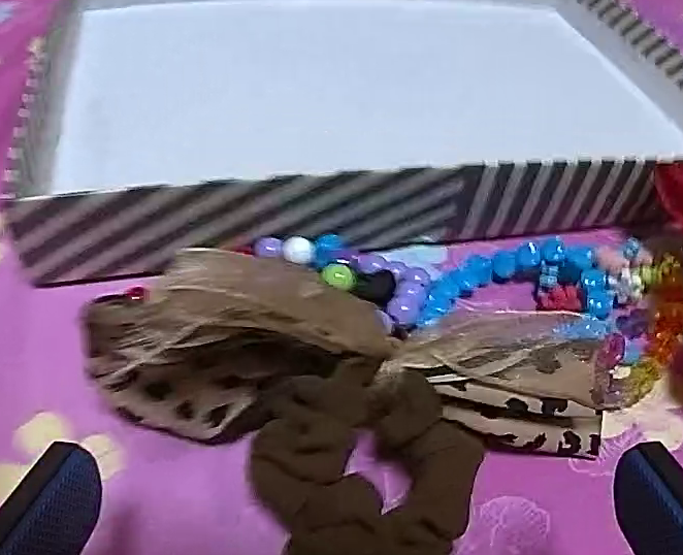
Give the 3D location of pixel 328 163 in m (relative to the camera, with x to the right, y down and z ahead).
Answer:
(-0.005, -0.046, 0.254)

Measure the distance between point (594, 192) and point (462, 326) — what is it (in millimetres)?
102

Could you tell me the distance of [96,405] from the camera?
0.169 m

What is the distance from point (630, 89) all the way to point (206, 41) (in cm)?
24.6

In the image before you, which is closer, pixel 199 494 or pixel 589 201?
pixel 199 494

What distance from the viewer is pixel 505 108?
29.9 centimetres

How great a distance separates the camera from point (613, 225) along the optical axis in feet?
0.798

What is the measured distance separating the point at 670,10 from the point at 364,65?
353mm

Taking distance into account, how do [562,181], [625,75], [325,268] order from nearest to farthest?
1. [325,268]
2. [562,181]
3. [625,75]

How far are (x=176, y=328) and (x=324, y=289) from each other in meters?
0.036

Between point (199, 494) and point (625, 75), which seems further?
point (625, 75)

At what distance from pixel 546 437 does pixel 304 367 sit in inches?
2.81

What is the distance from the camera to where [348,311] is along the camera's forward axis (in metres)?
0.149

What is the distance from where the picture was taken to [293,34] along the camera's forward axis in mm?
328

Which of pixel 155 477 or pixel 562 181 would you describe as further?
pixel 562 181

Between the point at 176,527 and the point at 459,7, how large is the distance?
0.351m

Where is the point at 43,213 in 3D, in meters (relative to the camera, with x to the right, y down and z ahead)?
(-0.089, -0.019, 0.174)

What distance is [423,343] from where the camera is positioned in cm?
15.3

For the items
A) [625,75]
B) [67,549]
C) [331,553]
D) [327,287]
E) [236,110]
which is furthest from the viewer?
[625,75]

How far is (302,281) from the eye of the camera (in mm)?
148

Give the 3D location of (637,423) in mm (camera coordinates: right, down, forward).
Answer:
(94, 47, 183)

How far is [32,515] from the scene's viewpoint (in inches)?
3.30

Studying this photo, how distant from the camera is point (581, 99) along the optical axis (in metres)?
0.319
